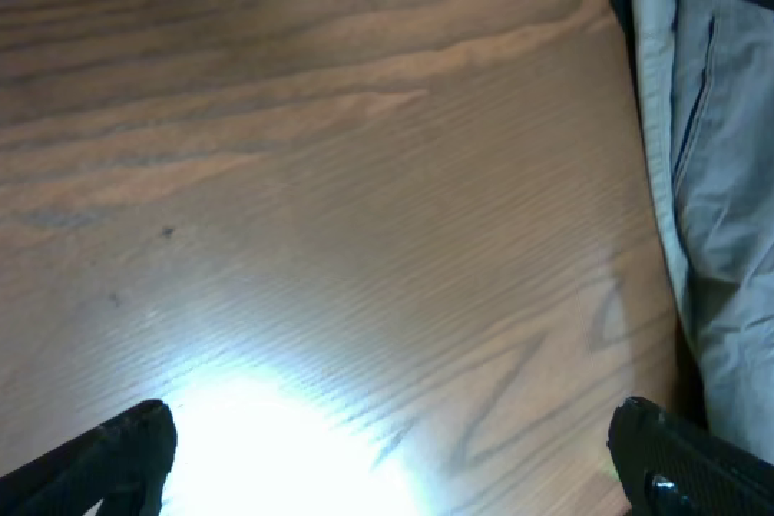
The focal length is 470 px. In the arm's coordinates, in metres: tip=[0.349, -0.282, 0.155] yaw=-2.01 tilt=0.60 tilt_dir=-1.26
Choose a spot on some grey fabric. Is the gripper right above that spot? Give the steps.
Grey fabric: at (758, 80)
Spot straight below the gripper: (250, 305)
Gap right in the image ≈ 0.363 m
Gap up in the image ≈ 0.155 m
Image right, in the arm's axes = (cos(yaw), sin(yaw)) = (cos(-2.01), sin(-2.01)) = (-0.425, -0.905)
Image up, in the arm's axes = (-sin(yaw), cos(yaw)) = (0.905, -0.425)
Move = gap right × image right + gap up × image up = 0.363 × (-0.425, -0.905) + 0.155 × (0.905, -0.425) = (-0.014, -0.394) m
Goal = tip + move = (0.349, -0.282) + (-0.014, -0.394) = (0.335, -0.676) m
Distance to move = √((-0.014)² + (-0.394)²) = 0.394 m
Lined up (within 0.02 m)? 0.394 ≥ 0.02, so no
